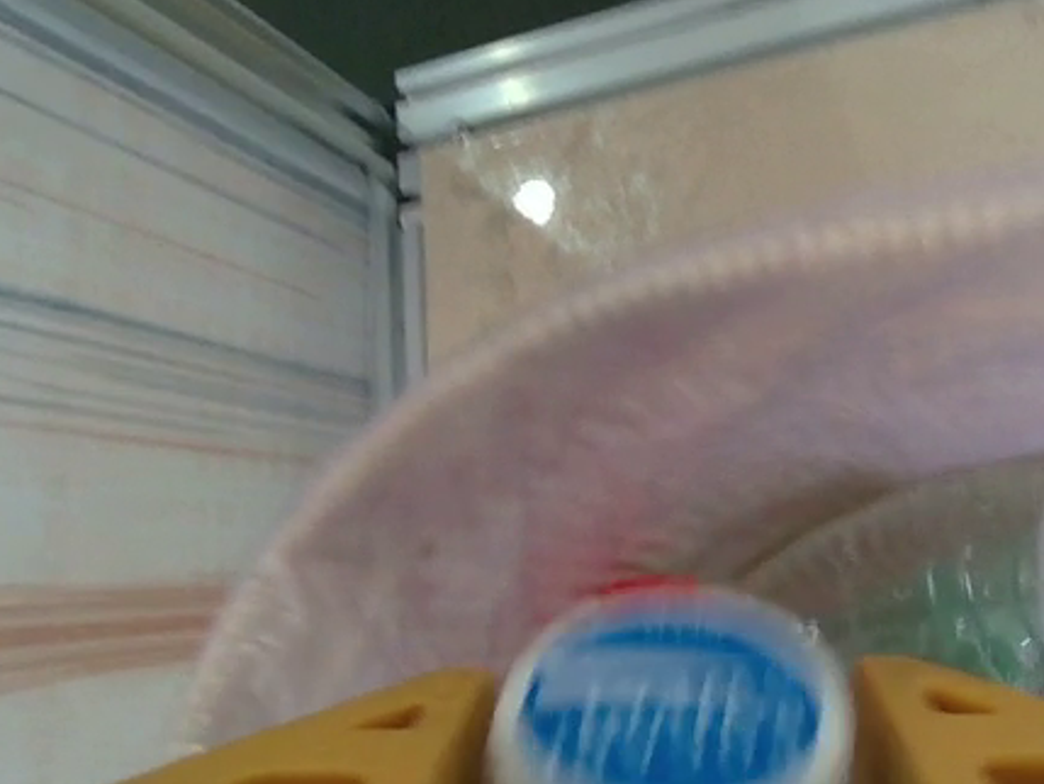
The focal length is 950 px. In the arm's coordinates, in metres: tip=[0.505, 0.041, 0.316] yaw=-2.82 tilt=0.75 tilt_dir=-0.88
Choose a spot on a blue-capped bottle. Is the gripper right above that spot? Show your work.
Blue-capped bottle: at (670, 717)
Spot straight below the gripper: (667, 700)
Gap right in the picture: about 0.006 m
Gap up in the picture: about 0.000 m
Picture right, in the arm's axes = (cos(yaw), sin(yaw)) = (cos(-2.82), sin(-2.82)) = (-0.949, -0.316)
Picture up, in the arm's axes = (-sin(yaw), cos(yaw)) = (0.316, -0.949)
Move = gap right * picture right + gap up * picture up = 0.006 * (-0.949, -0.316) + 0.000 * (0.316, -0.949) = (-0.006, -0.002) m
New position = tip + move = (0.505, 0.041) + (-0.006, -0.002) = (0.499, 0.039) m
Length of the move = sqrt((-0.006)^2 + (-0.002)^2) = 0.006 m
Lined up (within 0.02 m)? 0.006 < 0.02, so yes
